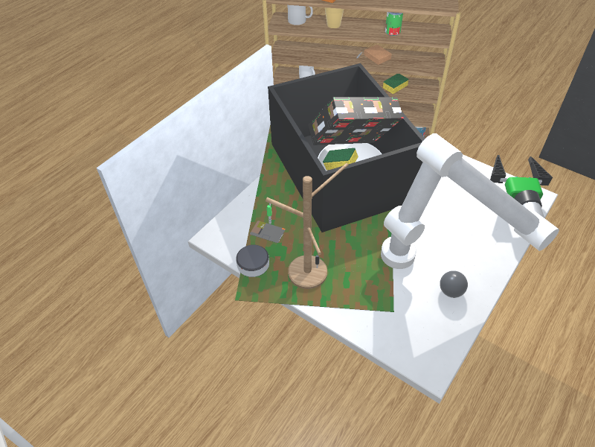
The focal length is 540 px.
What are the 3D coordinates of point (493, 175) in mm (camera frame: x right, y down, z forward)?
(514, -126, 1409)

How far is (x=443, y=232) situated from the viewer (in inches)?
58.38

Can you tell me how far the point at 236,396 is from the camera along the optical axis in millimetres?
2067

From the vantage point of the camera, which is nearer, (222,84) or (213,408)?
(222,84)

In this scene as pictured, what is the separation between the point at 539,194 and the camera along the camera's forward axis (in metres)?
1.36

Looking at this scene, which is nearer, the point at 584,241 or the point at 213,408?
the point at 213,408

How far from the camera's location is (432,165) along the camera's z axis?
119.3cm

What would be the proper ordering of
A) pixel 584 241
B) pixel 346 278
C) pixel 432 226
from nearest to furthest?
1. pixel 346 278
2. pixel 432 226
3. pixel 584 241

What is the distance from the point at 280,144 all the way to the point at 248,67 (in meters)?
0.39

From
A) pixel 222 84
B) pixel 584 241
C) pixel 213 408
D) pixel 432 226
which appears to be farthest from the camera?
pixel 584 241

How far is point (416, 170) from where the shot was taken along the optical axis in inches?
57.17

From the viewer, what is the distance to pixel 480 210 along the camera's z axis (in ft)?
5.03

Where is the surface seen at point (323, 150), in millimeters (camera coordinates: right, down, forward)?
(77, -217, 1607)

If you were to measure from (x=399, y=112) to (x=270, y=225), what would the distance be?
46.8 cm

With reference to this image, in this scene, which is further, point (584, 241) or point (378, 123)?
point (584, 241)

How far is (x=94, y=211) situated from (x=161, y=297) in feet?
2.93

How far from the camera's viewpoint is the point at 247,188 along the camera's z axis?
5.261 ft

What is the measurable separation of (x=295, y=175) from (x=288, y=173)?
0.07 meters

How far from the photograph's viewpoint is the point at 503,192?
1245 millimetres

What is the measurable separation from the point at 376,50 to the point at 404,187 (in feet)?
4.67

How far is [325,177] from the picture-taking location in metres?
1.33

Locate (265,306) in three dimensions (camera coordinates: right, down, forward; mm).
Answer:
(-137, 359, 2326)

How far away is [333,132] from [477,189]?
41.6cm
